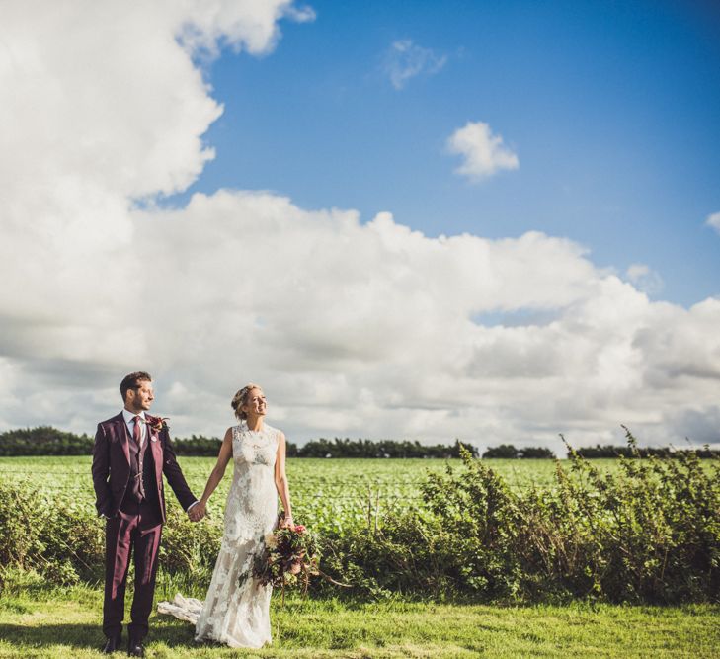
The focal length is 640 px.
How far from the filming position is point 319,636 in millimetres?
7480

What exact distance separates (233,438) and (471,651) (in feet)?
11.8

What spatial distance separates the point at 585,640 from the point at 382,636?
2.47 metres

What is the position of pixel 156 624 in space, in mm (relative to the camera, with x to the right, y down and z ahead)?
(-2452, 3558, 7656)

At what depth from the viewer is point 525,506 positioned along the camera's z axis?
391 inches

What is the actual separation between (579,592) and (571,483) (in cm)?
163

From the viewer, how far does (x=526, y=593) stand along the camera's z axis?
938cm

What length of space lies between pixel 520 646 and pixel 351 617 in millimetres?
2201

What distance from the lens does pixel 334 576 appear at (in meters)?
9.55

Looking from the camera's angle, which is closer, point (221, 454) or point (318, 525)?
point (221, 454)

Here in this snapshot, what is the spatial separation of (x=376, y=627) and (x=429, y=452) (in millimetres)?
72142

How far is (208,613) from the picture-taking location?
7.04 metres

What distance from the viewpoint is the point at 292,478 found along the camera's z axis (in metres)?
35.7

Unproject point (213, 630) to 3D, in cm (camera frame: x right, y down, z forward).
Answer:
(-160, 329, 693)

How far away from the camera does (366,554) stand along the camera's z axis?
972 centimetres

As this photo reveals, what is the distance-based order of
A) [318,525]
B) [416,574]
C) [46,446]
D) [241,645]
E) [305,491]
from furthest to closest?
1. [46,446]
2. [305,491]
3. [318,525]
4. [416,574]
5. [241,645]

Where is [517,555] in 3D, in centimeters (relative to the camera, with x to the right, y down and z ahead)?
(241, 347, 976)

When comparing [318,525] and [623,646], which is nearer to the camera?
[623,646]

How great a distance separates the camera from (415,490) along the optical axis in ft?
86.2

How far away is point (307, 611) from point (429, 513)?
786 centimetres

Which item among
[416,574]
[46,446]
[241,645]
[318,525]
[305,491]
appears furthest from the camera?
[46,446]

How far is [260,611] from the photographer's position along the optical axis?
23.3 ft
